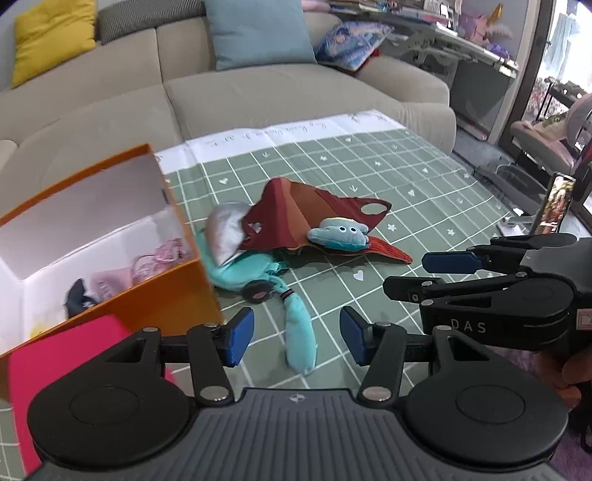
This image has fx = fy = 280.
The green cloth near [407, 178] or the orange box near [155, 292], which one's closer? Reply in plain English.
Answer: Comparing the orange box near [155, 292] and the green cloth near [407, 178], the smaller distance from the camera belongs to the orange box.
Could you check which is nearer to the camera, the teal plush near [255, 266] or the spot at [102, 149]? Reply in plain English.
Answer: Between the teal plush near [255, 266] and the spot at [102, 149], the lens is nearest to the teal plush near [255, 266].
Tell me how far into the scene the spot at [257, 351] sits, measured from the camera. Measure in mm. A rough figure will do. Reply in plain English.
Answer: The range from the camera to the spot at [257, 351] is 252 mm.
Report the depth value at the spot at [328, 239]. Measure in mm. A rough figure will do. Reply in plain English.
Answer: In this image, the depth of the spot at [328, 239] is roughly 290 mm.
Now find how far the green cloth near [407, 178] is from the orange box near [155, 292]. Measure in mm. A rough figure will do. Reply in plain English.
Answer: The green cloth near [407, 178] lies at a distance from the orange box near [155, 292] of about 442 mm.
Please report the distance between the lens and the spot at [98, 278]. Measure in mm. A rough figure will do. Reply in plain English.
Answer: The spot at [98, 278] lies at roughly 252 mm from the camera.
